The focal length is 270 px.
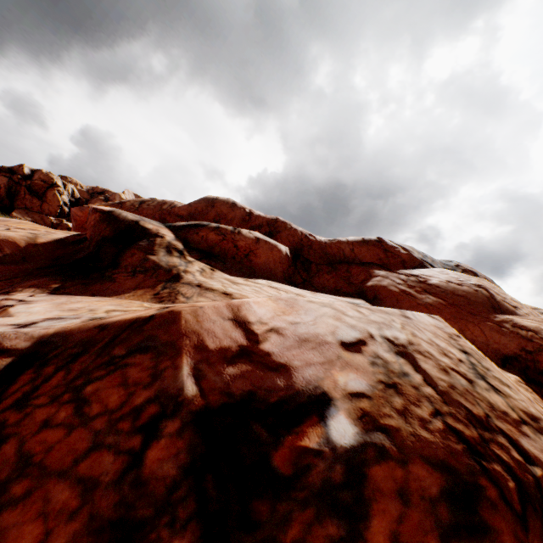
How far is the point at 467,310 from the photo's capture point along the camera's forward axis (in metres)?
13.6

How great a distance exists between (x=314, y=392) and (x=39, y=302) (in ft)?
28.8

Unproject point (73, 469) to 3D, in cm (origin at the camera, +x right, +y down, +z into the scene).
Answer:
(-195, 195, 267)

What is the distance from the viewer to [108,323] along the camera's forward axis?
4.55m

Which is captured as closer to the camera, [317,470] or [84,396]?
[317,470]

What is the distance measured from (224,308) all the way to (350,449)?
277 cm

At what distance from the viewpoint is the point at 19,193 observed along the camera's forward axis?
2203 inches

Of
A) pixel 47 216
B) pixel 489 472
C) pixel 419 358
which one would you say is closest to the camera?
pixel 489 472

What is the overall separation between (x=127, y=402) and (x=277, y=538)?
2084mm

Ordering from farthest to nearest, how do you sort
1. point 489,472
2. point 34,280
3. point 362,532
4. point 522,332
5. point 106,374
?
point 522,332, point 34,280, point 106,374, point 489,472, point 362,532

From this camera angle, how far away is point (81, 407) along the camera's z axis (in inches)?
124

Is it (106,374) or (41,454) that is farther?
(106,374)

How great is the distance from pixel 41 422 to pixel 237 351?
7.80 ft

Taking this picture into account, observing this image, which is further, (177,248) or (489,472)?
(177,248)

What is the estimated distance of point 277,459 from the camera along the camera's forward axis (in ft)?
9.10

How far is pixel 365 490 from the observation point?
2709 mm

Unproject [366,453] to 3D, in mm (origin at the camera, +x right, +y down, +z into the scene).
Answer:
(992, 1890, 2820)

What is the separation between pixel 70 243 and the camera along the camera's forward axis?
1493cm

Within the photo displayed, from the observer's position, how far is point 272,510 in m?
2.70

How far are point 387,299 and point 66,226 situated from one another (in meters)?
66.4

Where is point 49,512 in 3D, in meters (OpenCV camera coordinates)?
(-2.01, 2.18, 2.46)

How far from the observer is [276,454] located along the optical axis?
2.78 m

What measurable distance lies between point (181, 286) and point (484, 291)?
1570 centimetres
